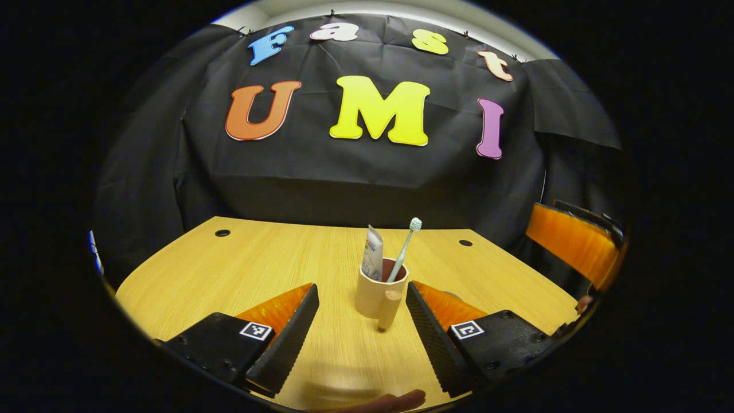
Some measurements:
depth to the point at column 477, row 255 ... 45 cm.
camera range to the point at column 384, row 237 ... 56 cm.
dist the point at column 384, row 237 to the point at column 250, row 203 ... 47 cm.
estimated depth of the point at column 334, row 174 ... 55 cm.
the point at column 278, row 109 to the point at column 477, row 255 straight line ... 83 cm.
farther from lens, the point at column 261, row 294 or the point at column 344, row 253 ... The point at column 344, row 253.
